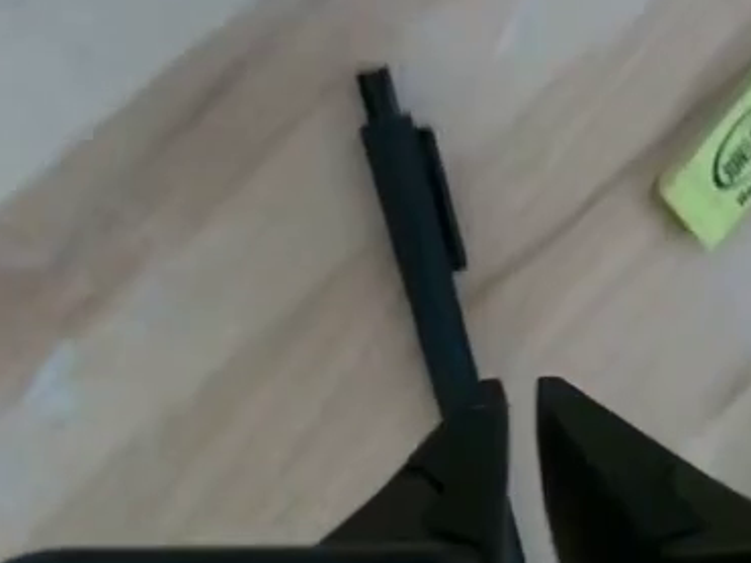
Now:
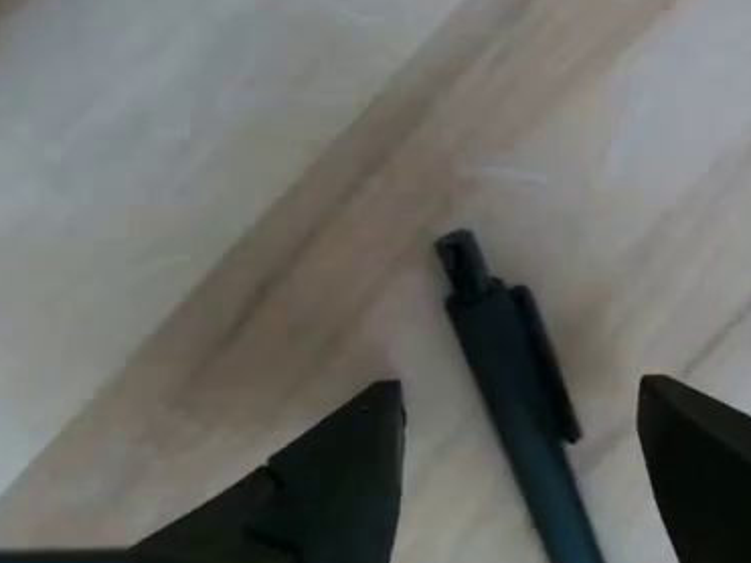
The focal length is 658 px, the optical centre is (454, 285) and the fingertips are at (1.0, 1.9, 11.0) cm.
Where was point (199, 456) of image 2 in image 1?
[135, 240]
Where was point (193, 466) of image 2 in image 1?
[129, 249]
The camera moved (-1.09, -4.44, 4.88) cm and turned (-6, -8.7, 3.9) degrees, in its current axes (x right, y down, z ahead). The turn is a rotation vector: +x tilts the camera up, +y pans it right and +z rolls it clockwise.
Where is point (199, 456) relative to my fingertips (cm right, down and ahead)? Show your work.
In image 1: (135, 240)
Lens distortion: small
Corrected for the turn = (135, 240) rotated by (6, 8.7, -3.9) degrees = (244, 192)
Shift in y = 192 - 456 = -264 px
Pixels from centre = 192 - 285 = -93 px
Depth = (focal length * move down - pixels from centre * move ahead) / shift = (658 * (-4.44) - (-93) * 4.88) / (-264) = (-2921.52 - (-453.84)) / (-264) = -2467.68 / (-264) = 9.3 cm
Right of the camera = (x - centre x) * depth / focal length = (199 - 454) * 9.3 / 658 = -3.6 cm
Down from the camera = (y - centre y) * depth / focal length = (456 - 285) * 9.3 / 658 = 2.4 cm
From the fingertips = (right, down, depth) - fingertips = (-3.6, 2.4, 9.3) - (1.0, 1.9, 11.0) = (-4.6, 0.5, -1.7) cm
If I closed now, would that point be between the fingertips? maybe
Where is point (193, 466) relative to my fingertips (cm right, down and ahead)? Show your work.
In image 1: (129, 249)
Lens distortion: small
Corrected for the turn = (129, 249) rotated by (6, 8.7, -3.9) degrees = (239, 201)
Shift in y = 201 - 466 = -265 px
Pixels from centre = 201 - 285 = -84 px
Depth = (focal length * move down - pixels from centre * move ahead) / shift = (658 * (-4.44) - (-84) * 4.88) / (-265) = (-2921.52 - (-409.92)) / (-265) = -2511.6 / (-265) = 9.5 cm
Right of the camera = (x - centre x) * depth / focal length = (193 - 454) * 9.5 / 658 = -3.8 cm
Down from the camera = (y - centre y) * depth / focal length = (466 - 285) * 9.5 / 658 = 2.6 cm
From the fingertips = (right, down, depth) - fingertips = (-3.8, 2.6, 9.5) - (1.0, 1.9, 11.0) = (-4.8, 0.7, -1.5) cm
If I closed now, would that point be between the fingertips? maybe
